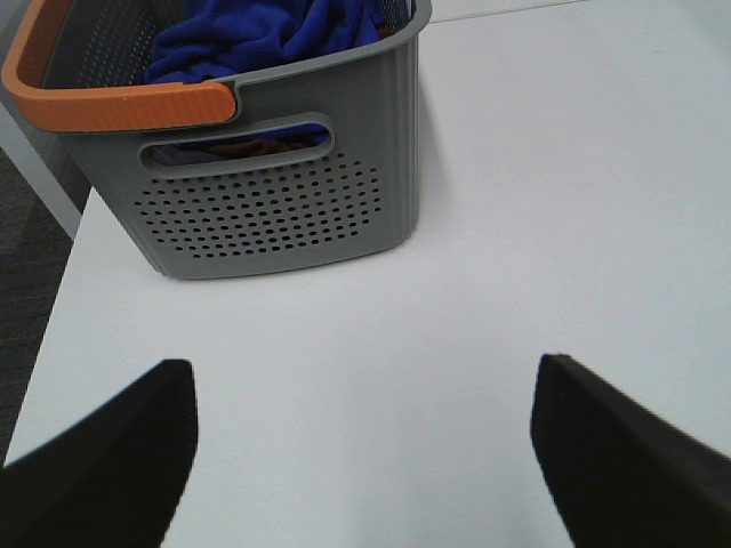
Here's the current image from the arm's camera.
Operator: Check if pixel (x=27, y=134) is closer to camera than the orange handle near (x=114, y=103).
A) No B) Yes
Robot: A
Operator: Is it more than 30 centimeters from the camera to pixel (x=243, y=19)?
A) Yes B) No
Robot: A
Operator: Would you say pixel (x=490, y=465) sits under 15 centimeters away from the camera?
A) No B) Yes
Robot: A
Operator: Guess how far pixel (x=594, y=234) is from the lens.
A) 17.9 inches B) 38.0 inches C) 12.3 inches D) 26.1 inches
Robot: A
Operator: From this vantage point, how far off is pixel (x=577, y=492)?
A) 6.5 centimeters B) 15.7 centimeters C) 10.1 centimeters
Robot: C
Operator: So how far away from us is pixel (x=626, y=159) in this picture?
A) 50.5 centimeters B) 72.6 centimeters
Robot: A
